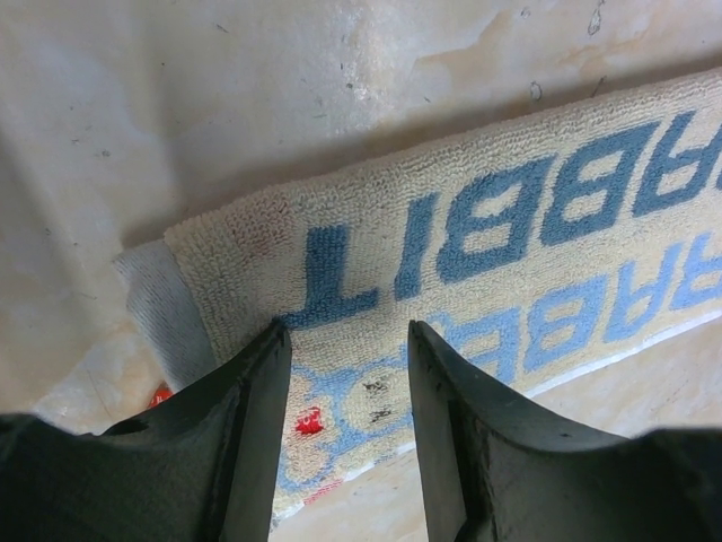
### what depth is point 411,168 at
5.3 inches.

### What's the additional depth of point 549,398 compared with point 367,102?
4.4 inches.

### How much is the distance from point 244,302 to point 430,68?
3.2 inches.

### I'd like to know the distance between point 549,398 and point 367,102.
7.0 inches.

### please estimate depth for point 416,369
5.0 inches.

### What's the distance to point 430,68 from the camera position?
5.0 inches.

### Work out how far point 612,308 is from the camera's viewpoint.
8.0 inches.

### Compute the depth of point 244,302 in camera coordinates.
5.5 inches.

